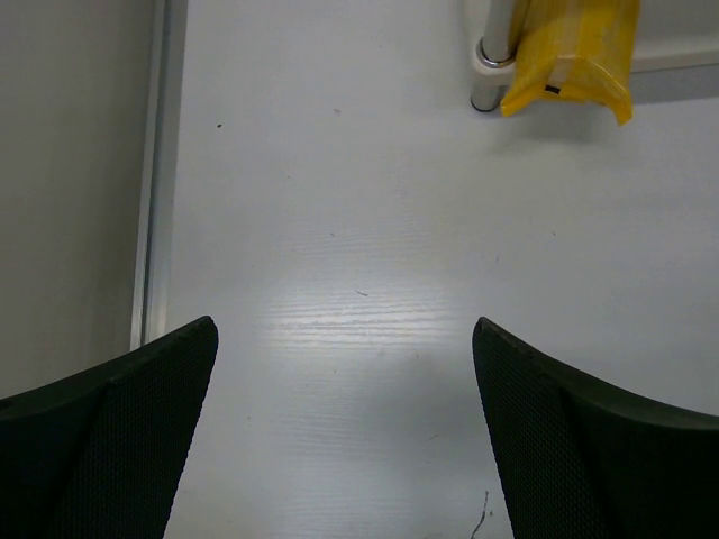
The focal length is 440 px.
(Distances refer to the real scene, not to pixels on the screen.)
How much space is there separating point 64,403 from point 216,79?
418mm

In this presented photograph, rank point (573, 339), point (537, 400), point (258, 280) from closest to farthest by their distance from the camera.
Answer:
1. point (537, 400)
2. point (573, 339)
3. point (258, 280)

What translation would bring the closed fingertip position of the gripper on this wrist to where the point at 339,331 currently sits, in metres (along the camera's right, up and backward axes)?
(-0.010, -0.032, -0.221)

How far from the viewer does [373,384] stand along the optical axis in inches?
14.14

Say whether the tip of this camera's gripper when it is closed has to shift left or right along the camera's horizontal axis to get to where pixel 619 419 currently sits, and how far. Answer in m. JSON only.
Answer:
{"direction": "right", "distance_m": 0.045}

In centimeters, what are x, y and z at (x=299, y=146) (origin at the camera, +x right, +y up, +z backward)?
(-5.5, 11.6, -40.3)

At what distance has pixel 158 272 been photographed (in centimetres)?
40.6

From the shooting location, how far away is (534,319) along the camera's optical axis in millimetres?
352

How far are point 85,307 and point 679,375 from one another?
20.23 inches

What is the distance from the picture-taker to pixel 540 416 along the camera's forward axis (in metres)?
0.090

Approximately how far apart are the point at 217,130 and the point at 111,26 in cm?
16.2

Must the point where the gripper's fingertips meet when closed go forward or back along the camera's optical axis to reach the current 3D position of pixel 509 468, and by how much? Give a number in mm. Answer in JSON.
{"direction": "back", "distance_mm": 40}

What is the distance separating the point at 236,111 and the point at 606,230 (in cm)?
34.5

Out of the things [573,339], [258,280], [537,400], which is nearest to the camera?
[537,400]

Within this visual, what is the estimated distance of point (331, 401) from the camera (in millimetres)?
361

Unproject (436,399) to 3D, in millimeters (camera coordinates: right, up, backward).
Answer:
(61, -100, -351)

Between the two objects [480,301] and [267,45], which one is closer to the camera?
[480,301]

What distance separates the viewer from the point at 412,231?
377 mm

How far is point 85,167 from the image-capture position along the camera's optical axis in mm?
422

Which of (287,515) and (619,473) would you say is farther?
(287,515)

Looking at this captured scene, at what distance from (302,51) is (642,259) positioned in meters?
0.352

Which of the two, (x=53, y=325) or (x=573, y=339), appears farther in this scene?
(x=53, y=325)

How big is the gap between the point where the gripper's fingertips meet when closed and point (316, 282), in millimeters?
233

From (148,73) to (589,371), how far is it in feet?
1.657

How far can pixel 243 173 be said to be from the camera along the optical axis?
0.406m

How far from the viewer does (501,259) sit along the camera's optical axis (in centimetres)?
36.3

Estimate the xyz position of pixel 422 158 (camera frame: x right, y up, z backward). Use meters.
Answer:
(0.056, 0.101, -0.386)
